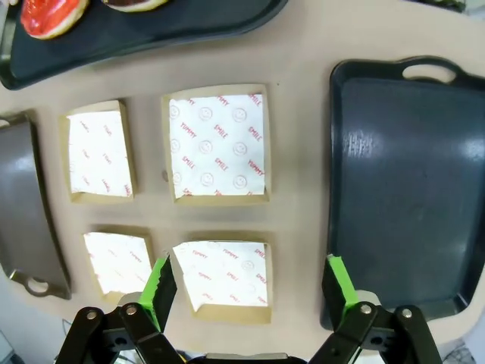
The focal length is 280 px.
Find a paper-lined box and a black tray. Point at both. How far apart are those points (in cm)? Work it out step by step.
Paper-lined box: pixel (216, 127), depth ≈ 35.0 cm
Black tray: pixel (406, 227), depth ≈ 34.3 cm
Offset across the image ≈ 30.1 cm
Depth offset = 35.0 − 34.3 = 0.7 cm
Total distance = √(offset across the image² + depth offset²) = √(30.1² + 0.7²) = 30.1 cm
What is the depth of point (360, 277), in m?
0.373
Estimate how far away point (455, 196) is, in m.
0.319
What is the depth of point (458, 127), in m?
0.293
